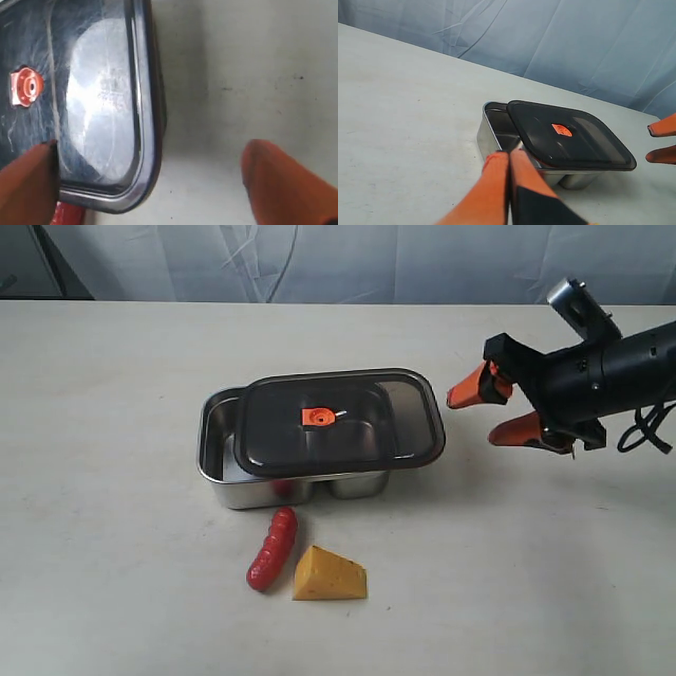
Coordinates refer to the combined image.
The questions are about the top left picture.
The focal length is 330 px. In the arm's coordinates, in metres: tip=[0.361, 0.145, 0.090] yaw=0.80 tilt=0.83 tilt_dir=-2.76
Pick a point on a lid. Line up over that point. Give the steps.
Lid: pixel (71, 73)
Going straight down, the gripper lands at: (284, 125)
Gap right in the picture ≈ -0.109 m
Gap up in the picture ≈ 0.028 m
Picture right, in the arm's axes = (cos(yaw), sin(yaw)) = (cos(0.80), sin(0.80)) = (0.697, 0.717)
Picture up, in the arm's axes = (-sin(yaw), cos(yaw)) = (-0.717, 0.697)
Move = gap right × picture right + gap up × picture up = -0.109 × (0.697, 0.717) + 0.028 × (-0.717, 0.697) = (-0.096, -0.059) m
Target = tip + move = (0.361, 0.145) + (-0.096, -0.059) = (0.265, 0.086) m
Length of the move = √((-0.096)² + (-0.059)²) = 0.113 m
Lined up before the move (within 0.02 m)? 0.113 ≥ 0.02, so no
